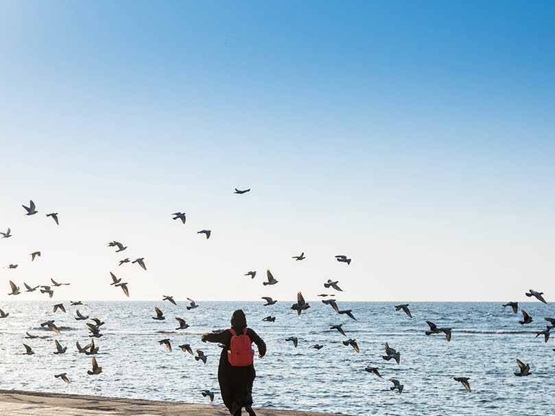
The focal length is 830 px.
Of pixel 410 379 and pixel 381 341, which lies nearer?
pixel 410 379

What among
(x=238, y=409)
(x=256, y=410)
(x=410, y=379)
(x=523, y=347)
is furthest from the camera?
(x=523, y=347)

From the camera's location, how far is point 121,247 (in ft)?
64.1

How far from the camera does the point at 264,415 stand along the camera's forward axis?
46.8ft

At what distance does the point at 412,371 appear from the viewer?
145 ft

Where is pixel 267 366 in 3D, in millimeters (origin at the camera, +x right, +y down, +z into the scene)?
(-561, 8626, 44762)

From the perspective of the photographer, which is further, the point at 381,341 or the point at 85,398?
the point at 381,341

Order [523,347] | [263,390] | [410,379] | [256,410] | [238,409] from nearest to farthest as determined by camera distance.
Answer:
1. [238,409]
2. [256,410]
3. [263,390]
4. [410,379]
5. [523,347]

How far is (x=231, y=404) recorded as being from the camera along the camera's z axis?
1300cm

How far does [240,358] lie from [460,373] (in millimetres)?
31183

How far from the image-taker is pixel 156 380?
37254 millimetres

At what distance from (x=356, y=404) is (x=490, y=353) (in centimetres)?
3493

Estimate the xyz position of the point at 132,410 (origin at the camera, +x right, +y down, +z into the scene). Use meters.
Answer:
(-2.57, 3.61, 14.54)

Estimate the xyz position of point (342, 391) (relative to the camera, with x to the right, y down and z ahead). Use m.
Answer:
(2.57, 7.27, 32.55)

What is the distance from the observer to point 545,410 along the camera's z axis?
28.7 metres

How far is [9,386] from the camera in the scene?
37.0 m

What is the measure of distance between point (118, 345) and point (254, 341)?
59.0 metres

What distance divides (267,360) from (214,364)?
3.52 m

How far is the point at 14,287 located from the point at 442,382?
22.8 meters

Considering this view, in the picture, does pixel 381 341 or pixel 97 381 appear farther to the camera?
pixel 381 341

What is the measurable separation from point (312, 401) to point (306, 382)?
7346 mm

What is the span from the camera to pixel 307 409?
2689cm

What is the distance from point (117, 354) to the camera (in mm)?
57568
